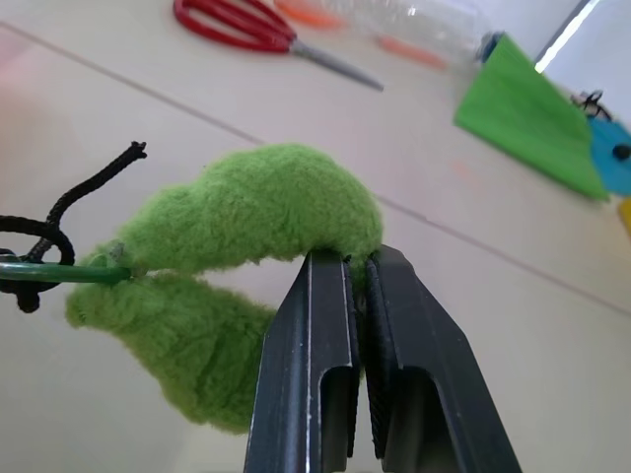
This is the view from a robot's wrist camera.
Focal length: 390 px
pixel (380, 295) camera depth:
74 mm.
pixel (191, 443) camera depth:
114 mm.
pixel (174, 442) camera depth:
113 mm.
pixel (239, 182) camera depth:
89 mm.
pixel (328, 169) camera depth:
92 mm.
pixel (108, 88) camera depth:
214 mm.
